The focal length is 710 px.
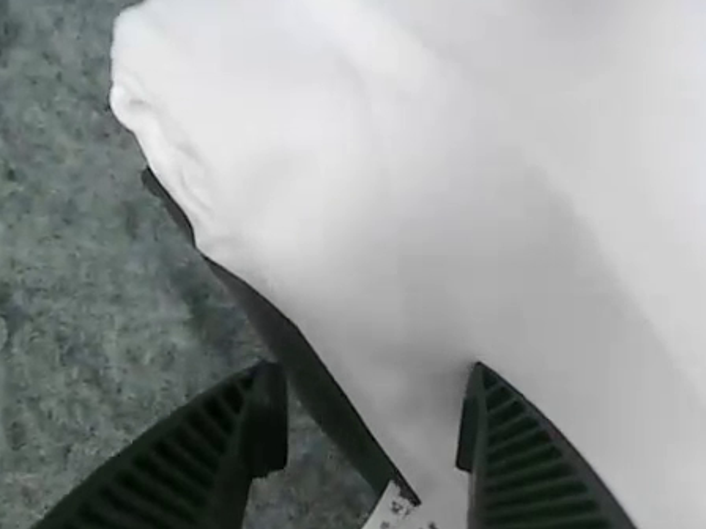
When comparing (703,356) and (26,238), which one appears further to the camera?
(26,238)

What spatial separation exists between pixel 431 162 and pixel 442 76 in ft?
0.052

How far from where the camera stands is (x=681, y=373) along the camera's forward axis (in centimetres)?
13.2

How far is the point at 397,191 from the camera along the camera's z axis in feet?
0.438

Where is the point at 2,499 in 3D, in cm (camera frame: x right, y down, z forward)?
(-8.8, 5.9, 17.7)

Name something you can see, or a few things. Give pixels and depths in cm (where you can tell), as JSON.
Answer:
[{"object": "white shirt", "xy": [479, 173], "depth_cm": 13.4}, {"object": "dark shirt", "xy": [289, 355]}]

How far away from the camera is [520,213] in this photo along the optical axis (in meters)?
0.132

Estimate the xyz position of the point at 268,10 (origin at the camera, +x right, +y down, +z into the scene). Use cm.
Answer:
(-1.5, -4.6, 12.9)

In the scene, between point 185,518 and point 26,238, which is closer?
point 185,518

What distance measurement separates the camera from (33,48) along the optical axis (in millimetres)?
178

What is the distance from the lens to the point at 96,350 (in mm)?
179

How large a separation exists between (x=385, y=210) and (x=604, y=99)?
45mm

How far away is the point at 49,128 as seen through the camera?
0.585 feet

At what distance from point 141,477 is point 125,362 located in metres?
0.088

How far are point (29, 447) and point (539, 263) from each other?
0.438 feet

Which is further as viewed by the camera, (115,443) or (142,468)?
(115,443)

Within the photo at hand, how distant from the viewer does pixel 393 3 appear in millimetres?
130

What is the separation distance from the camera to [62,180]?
0.179m
